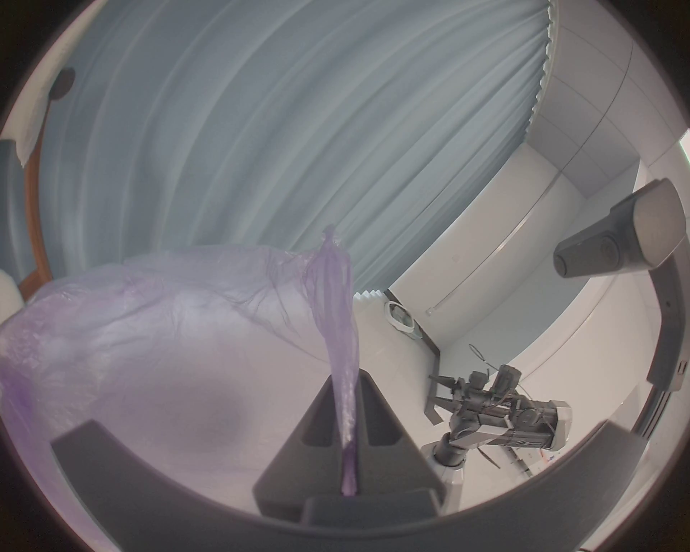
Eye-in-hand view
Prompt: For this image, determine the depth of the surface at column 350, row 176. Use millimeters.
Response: 571 mm

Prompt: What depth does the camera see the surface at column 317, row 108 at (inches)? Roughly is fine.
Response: 13 in

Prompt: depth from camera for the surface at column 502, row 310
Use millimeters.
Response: 1460 mm

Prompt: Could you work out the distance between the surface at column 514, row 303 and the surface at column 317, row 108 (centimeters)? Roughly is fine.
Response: 205 cm

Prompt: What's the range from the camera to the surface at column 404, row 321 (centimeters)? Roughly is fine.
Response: 183 cm

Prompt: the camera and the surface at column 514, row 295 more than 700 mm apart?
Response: Yes

